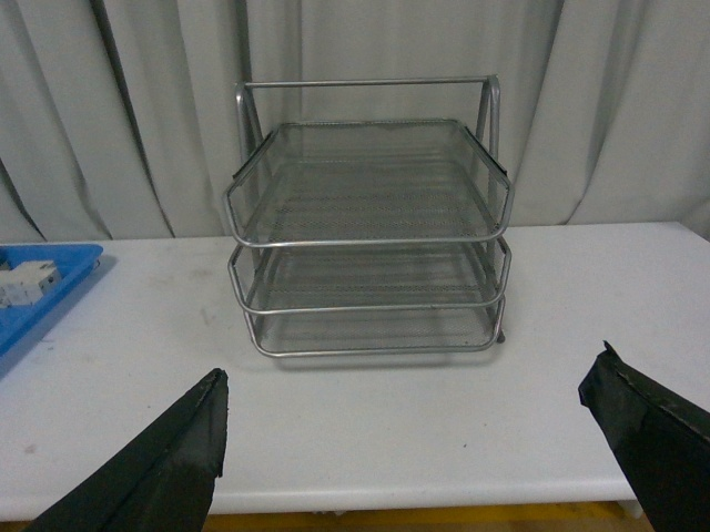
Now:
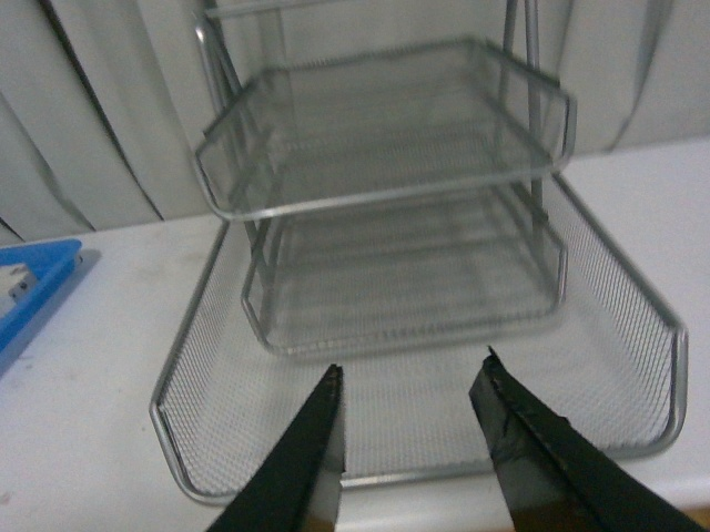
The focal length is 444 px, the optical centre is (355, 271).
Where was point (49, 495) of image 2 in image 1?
[68, 450]
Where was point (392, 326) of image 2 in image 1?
[362, 346]
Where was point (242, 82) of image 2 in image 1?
[264, 135]
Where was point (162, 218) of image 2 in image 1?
[174, 236]
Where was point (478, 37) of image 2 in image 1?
[459, 121]
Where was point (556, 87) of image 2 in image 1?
[504, 175]
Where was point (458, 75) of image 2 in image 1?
[441, 149]
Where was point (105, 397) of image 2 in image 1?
[117, 379]
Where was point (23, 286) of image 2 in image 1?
[50, 280]
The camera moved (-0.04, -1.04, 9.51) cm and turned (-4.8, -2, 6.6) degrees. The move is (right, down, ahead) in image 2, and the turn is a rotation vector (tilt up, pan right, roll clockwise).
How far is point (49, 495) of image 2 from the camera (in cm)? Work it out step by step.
Same point in image 1: (68, 450)
Lens distortion: small
Without the rotation = (68, 450) rotated by (4.8, 2, -6.6) degrees = (117, 434)
Parallax in x = 117 - 49 = 68 px
Pixels from centre = 117 - 355 = -238 px
Depth = (focal length * move right - pixels from centre * move ahead) / parallax = (444 * (-0.04) - (-238) * 9.51) / 68 = (-17.76 - (-2263.38)) / 68 = 2245.62 / 68 = 33.0 cm
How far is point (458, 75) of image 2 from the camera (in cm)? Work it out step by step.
Same point in image 1: (441, 149)
Lens distortion: small
Without the rotation = (441, 149) rotated by (4.8, 2, -6.6) degrees = (442, 97)
Parallax in y = 97 - 75 = 22 px
Pixels from centre = 97 - 271 = -174 px
Depth = (focal length * move down - pixels from centre * move ahead) / parallax = (444 * (-1.04) - (-174) * 9.51) / 22 = (-461.76 - (-1654.74)) / 22 = 1192.98 / 22 = 54.2 cm
